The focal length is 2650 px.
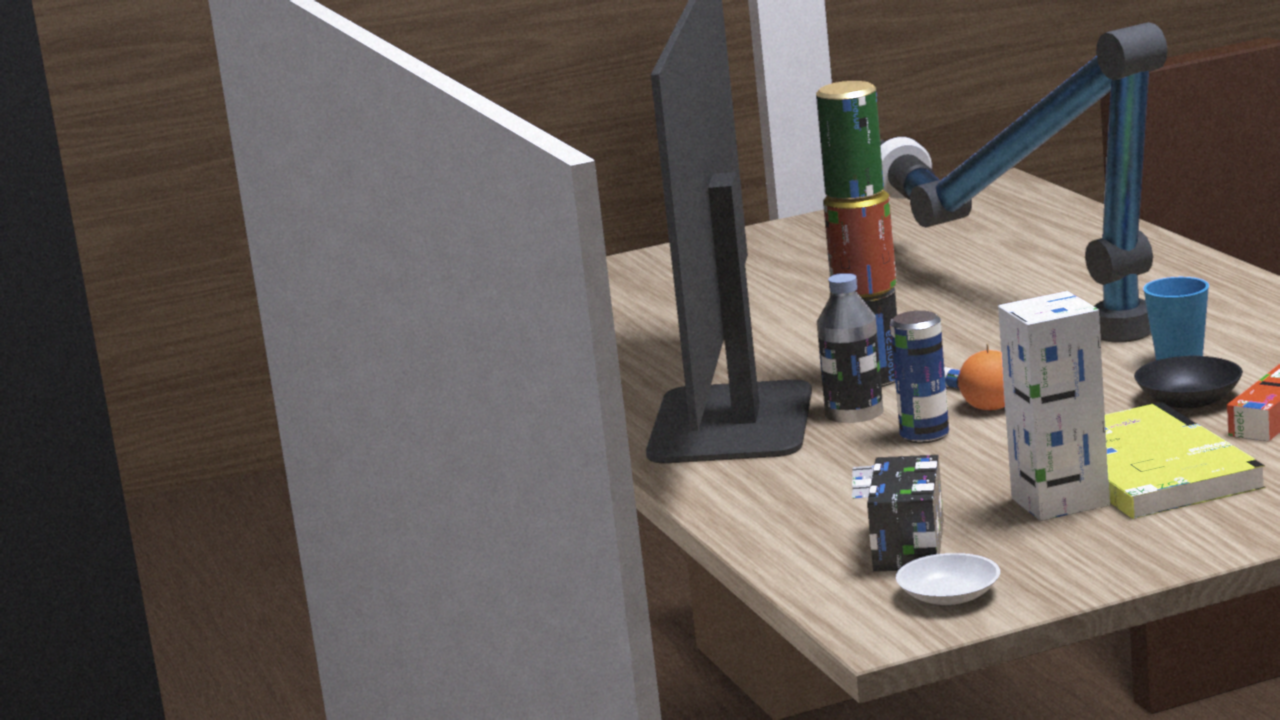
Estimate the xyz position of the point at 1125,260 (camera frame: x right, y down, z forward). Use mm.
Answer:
(553, -113, 3023)

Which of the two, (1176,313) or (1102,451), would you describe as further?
(1176,313)

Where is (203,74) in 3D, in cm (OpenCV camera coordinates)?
(-88.4, -57.8, 537.6)

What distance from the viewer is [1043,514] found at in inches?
101.82

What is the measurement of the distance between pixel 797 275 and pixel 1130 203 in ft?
1.848

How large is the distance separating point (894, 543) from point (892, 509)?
3.5 cm

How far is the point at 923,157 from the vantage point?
11.143 feet

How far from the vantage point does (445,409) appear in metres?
2.636

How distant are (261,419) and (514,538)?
3198mm

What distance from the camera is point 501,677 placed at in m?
2.659

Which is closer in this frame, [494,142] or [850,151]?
[494,142]

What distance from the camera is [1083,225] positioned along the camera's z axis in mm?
3503

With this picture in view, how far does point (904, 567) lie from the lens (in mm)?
2469

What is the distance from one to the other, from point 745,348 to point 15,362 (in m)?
1.494

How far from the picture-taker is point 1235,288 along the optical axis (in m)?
3.190

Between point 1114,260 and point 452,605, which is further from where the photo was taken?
point 1114,260

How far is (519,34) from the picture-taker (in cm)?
554.3
